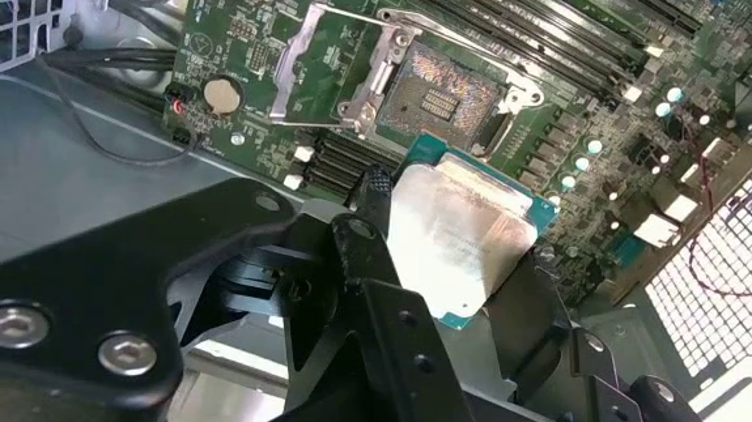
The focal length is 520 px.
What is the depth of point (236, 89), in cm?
29.1
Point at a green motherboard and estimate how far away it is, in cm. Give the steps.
Location: (585, 72)
Opposite edges: (168, 128), (739, 128)
Span in the image = 739 − 168 = 571 px
Real span ≈ 33.5 cm
Distance from the camera = focal length × real span / span in the image = 520 × 33.5 / 571 = 30.5 cm
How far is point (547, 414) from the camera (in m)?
0.102
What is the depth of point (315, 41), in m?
0.280
